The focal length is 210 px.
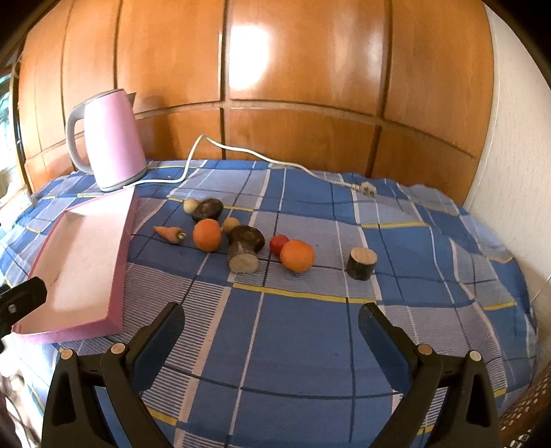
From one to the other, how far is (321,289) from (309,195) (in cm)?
20.9

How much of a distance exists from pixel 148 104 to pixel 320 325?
25.89 inches

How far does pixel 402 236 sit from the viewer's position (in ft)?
0.970

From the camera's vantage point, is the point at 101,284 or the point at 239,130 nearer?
the point at 101,284

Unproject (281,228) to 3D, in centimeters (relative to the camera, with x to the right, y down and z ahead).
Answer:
(1.5, -1.8, 30.8)

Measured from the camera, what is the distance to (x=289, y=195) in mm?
385

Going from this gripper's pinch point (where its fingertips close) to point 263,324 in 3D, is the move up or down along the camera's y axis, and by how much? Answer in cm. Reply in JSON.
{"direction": "down", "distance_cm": 4.2}

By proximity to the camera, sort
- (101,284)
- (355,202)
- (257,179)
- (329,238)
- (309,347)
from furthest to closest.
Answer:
(257,179), (355,202), (329,238), (101,284), (309,347)

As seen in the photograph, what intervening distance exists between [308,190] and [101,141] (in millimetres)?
469

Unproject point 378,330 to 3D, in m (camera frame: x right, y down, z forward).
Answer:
(0.047, 0.040, 0.079)

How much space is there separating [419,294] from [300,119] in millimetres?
437

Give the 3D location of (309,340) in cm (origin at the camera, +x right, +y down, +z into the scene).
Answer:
(3.5, 9.1, 17.5)

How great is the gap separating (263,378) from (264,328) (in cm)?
5.0

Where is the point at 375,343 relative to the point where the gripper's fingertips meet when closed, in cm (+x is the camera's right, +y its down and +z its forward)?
(4.6, 1.0, -5.0)

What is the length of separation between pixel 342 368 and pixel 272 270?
0.133 m

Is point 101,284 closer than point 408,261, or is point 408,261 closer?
point 101,284

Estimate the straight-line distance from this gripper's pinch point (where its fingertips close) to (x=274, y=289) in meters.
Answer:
0.093

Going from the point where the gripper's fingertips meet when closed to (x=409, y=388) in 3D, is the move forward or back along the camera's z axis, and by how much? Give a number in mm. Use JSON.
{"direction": "back", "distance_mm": 82}

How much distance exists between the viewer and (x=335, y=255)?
269mm

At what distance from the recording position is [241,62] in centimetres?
36.0

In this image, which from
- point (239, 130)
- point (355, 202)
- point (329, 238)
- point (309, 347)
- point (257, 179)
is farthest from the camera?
point (239, 130)

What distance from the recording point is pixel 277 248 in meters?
0.253

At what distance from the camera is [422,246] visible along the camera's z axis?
27.7 cm

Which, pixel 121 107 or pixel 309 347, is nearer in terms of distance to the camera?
pixel 309 347

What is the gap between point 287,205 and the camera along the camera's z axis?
355 millimetres

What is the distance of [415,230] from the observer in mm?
289

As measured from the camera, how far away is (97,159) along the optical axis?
336 mm
